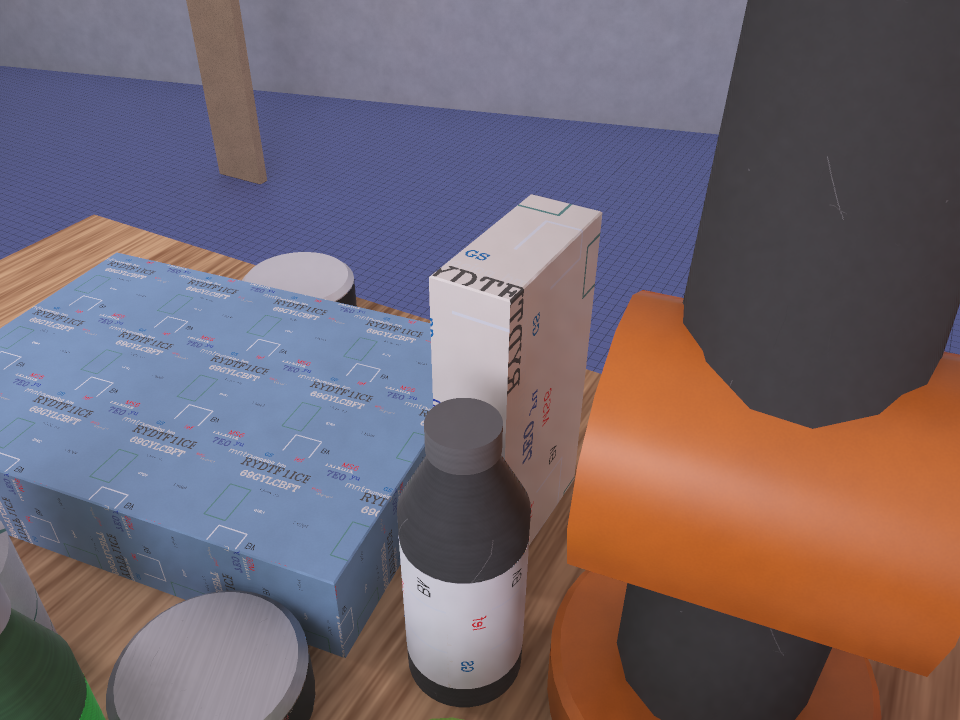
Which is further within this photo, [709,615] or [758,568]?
[709,615]

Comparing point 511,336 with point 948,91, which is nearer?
point 948,91

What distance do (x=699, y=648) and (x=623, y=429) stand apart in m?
0.101

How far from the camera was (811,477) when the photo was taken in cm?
23.9

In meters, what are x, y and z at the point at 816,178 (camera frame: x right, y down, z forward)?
(0.093, -0.050, 0.224)

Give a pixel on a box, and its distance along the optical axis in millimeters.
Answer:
(522, 336), 346 millimeters

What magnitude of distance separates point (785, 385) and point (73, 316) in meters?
0.460

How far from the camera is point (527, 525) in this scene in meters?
0.329

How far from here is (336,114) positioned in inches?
135.51

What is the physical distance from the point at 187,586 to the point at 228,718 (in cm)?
9.6

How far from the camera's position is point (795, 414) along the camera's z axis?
0.243m

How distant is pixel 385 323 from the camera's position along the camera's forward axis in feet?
1.732

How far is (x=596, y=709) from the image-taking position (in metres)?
0.338

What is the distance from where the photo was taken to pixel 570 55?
10.681ft

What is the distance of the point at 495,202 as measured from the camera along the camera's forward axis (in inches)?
109.11

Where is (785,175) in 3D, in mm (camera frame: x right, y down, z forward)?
(86, -52, 230)

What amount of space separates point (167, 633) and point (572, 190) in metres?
2.630

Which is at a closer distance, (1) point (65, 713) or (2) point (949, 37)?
(2) point (949, 37)
